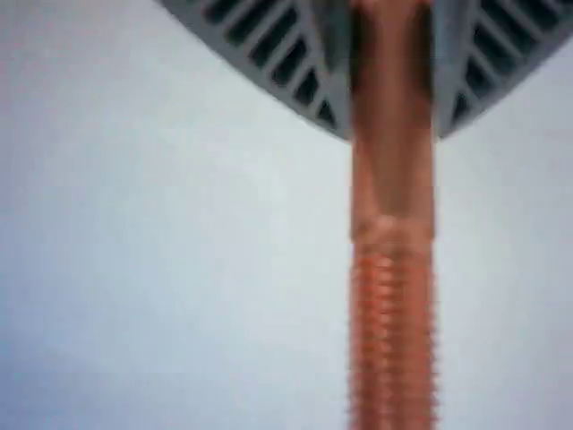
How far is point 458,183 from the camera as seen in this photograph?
0.197 meters

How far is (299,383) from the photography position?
25.6cm

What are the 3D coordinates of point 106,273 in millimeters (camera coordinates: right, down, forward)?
(-103, 34, 233)

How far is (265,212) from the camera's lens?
212 mm

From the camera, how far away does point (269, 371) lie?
0.254 meters

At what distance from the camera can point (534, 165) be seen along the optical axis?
7.50 inches

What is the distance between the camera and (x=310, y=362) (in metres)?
0.248

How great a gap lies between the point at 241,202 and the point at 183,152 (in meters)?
0.038

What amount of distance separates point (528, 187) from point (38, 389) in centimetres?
32.8

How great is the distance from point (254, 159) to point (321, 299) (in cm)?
8.9

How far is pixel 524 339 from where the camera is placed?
229mm

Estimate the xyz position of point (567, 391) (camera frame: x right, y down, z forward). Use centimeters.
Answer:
(16.9, 10.6, 24.1)

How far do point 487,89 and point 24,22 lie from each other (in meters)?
0.202

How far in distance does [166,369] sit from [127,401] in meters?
0.044

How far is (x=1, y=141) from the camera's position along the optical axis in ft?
0.679

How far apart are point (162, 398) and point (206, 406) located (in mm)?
30

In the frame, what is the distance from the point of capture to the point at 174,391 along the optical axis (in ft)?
0.872

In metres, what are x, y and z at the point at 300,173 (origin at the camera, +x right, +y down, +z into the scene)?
(0.007, -0.021, 0.202)
